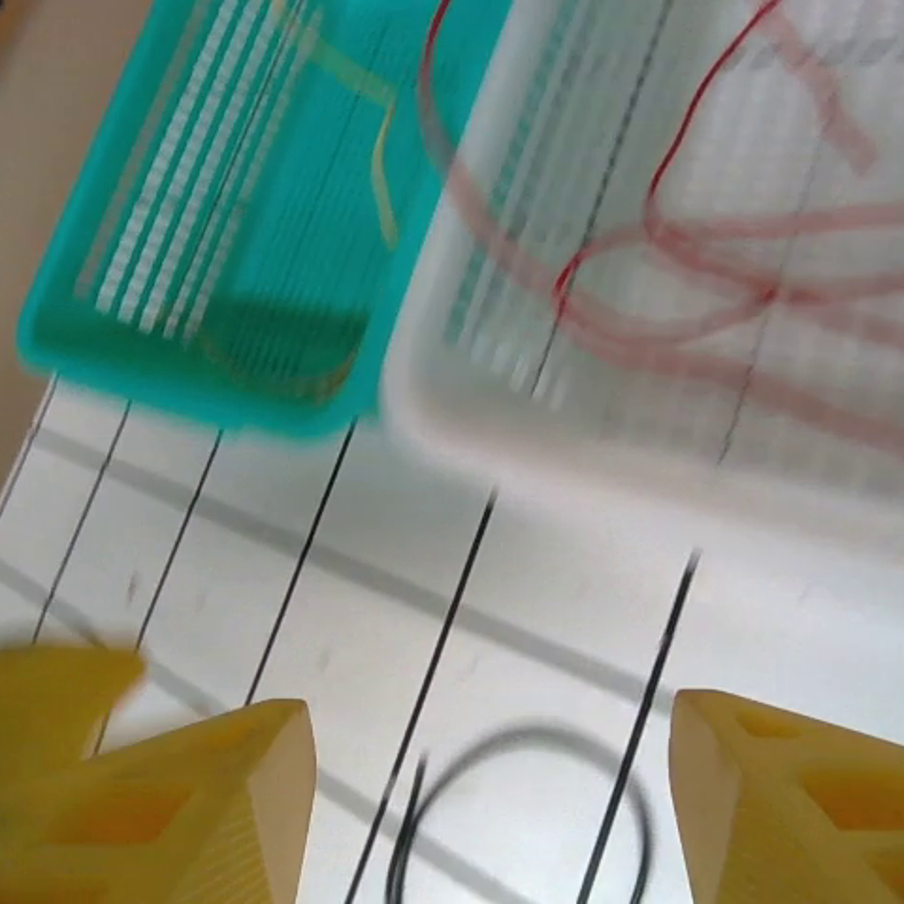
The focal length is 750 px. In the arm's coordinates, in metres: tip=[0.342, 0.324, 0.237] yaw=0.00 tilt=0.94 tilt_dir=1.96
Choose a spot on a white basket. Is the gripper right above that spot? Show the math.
White basket: pixel (494, 390)
Where the gripper would land: (759, 743)
Error right in the image ≈ -0.074 m
Error up in the image ≈ 0.136 m
Image right, in the arm's axes = (cos(yaw), sin(yaw)) = (cos(0.00), sin(0.00)) = (1.000, 0.000)
Image up, in the arm's axes = (-sin(yaw), cos(yaw)) = (0.000, 1.000)
Move = error right · image right + error up · image up = -0.074 · (1.000, 0.000) + 0.136 · (0.000, 1.000) = (-0.074, 0.136) m
Target = tip + move = (0.342, 0.324) + (-0.074, 0.136) = (0.268, 0.460) m
Length of the move = √((-0.074)² + 0.136²) = 0.155 m
Lined up (within 0.02 m)? 0.155 ≥ 0.02, so no
